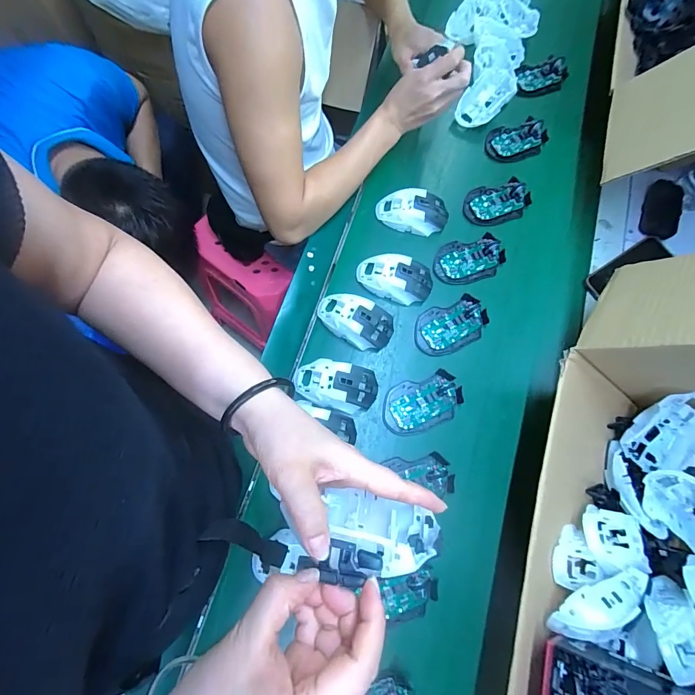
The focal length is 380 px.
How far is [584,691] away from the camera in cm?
36.9

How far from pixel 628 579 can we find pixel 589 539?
0.145ft

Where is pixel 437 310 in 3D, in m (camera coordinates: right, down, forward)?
(0.139, -0.056, 0.581)

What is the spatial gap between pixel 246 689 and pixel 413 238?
0.578m

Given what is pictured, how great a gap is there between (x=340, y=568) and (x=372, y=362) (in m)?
0.350

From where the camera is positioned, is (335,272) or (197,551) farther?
(335,272)

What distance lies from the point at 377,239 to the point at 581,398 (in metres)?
0.377

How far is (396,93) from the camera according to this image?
0.559 m

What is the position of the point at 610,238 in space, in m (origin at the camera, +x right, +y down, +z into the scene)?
(0.447, -0.185, 0.642)

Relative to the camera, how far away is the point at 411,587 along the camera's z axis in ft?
1.517

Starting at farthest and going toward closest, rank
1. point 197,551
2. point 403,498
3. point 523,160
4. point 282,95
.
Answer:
point 523,160 → point 282,95 → point 197,551 → point 403,498

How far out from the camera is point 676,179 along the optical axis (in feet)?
2.198

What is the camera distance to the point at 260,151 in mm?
524

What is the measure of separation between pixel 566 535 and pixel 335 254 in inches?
19.09

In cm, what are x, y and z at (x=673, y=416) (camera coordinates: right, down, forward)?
(40.4, 8.5, 46.9)

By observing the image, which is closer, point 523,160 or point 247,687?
point 247,687

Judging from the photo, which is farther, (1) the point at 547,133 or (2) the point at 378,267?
(1) the point at 547,133

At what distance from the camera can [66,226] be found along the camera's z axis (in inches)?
10.00

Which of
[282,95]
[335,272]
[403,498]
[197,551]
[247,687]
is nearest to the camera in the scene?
[247,687]

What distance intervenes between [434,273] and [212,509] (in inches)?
17.74

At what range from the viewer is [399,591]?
1.529 ft

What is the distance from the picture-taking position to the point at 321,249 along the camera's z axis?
60.7cm

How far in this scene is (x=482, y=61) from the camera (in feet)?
2.299
